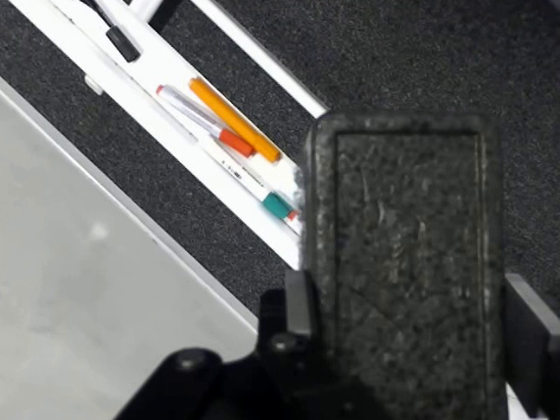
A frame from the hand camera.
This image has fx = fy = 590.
Not the pixel distance, the real one: how far is the white tray near <157, 70> from point <35, 389>, in inches? A rough figure will do. Digits only.
Answer:
18
From the camera's point of view, is the whiteboard eraser near <406, 210> more than 3 inches away? Yes or no?
Answer:
Yes
What's the z-distance of the white tray near <157, 70> from the camera, in inches? A rough figure will do. Digits only.
Answer:
28
Given the orange marker near <233, 119> and point <408, 18>, return the one closer to the camera.
Answer:
orange marker near <233, 119>
distance from camera to point <108, 312>, in inches? A rough figure will do. Digits only.
Answer:
17
